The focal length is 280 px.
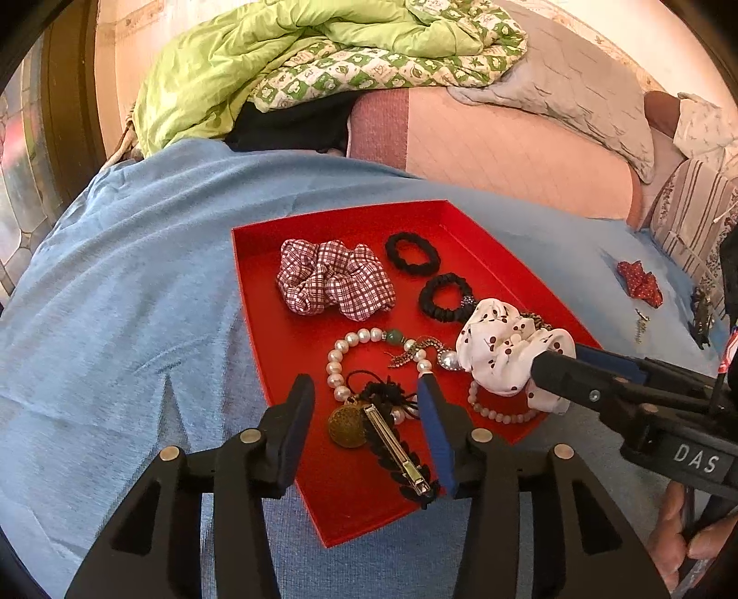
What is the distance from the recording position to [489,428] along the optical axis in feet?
0.511

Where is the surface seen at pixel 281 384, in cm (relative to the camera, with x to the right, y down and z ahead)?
(-5.3, 4.8, 16.6)

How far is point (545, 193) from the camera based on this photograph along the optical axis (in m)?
0.479

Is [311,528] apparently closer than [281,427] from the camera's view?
No

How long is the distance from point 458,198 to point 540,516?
433 millimetres

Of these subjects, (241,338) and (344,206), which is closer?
(241,338)

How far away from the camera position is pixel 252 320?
19.5cm

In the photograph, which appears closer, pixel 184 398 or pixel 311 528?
pixel 311 528

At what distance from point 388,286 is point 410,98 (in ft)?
1.388

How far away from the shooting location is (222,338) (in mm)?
183

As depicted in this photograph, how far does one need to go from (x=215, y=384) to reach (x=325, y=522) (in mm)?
108

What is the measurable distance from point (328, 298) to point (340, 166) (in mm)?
315

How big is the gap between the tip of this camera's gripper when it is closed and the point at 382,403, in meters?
0.028

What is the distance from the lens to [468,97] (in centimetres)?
39.4

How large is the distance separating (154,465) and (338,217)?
0.245 m

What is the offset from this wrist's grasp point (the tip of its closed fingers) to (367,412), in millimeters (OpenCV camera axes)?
(1, 19, 9)

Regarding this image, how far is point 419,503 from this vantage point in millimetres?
97

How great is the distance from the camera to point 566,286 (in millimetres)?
276

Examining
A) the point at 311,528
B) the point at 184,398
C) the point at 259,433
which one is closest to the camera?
the point at 259,433

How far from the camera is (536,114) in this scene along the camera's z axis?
1.343ft

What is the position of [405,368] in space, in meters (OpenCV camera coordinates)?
(0.025, 0.040, 0.183)

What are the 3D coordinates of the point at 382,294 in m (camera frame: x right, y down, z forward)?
(0.010, -0.009, 0.195)

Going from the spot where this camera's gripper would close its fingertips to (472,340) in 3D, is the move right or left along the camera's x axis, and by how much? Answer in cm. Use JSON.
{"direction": "right", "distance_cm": 6.1}

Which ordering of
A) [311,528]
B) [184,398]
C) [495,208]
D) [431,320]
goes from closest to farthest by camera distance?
[311,528] → [184,398] → [431,320] → [495,208]

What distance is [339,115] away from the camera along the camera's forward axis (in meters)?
0.452

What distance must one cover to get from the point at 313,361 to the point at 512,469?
0.142 m

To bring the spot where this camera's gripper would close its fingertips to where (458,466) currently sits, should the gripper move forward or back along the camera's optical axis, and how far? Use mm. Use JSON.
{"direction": "back", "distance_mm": 63}
